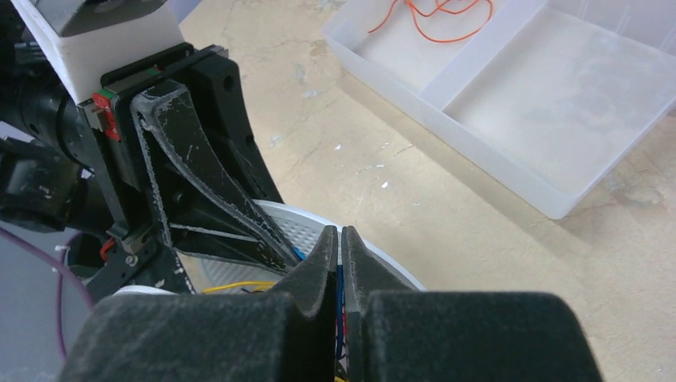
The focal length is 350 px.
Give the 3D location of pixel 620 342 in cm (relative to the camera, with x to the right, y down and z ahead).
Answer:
(19.1, 10.1, 23.7)

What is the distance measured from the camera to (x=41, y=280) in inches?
18.92

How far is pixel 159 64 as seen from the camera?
5.99 inches

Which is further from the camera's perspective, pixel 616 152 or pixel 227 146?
pixel 616 152

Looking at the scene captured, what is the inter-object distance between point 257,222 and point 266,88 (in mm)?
314

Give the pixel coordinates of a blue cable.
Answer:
(339,302)

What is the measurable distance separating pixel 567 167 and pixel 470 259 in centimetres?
11.0

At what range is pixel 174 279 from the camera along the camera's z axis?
1.301 feet

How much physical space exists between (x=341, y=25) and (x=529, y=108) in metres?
0.211

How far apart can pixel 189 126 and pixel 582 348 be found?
0.153 m

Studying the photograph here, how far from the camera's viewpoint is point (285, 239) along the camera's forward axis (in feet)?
0.613

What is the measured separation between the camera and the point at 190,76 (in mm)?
154

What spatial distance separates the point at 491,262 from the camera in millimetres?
283

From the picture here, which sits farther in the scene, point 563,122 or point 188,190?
point 563,122

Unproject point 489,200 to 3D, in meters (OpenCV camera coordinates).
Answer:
(0.125, 0.004, 0.299)

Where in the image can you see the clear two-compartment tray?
(446,131)

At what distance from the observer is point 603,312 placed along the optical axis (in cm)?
24.5

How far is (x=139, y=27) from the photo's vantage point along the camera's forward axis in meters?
0.137

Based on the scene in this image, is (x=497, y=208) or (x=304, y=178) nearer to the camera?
(x=497, y=208)
